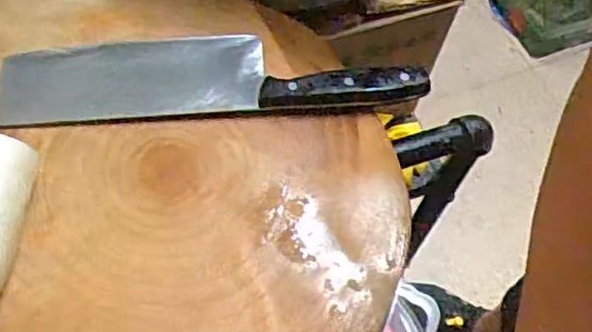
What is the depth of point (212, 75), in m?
0.48
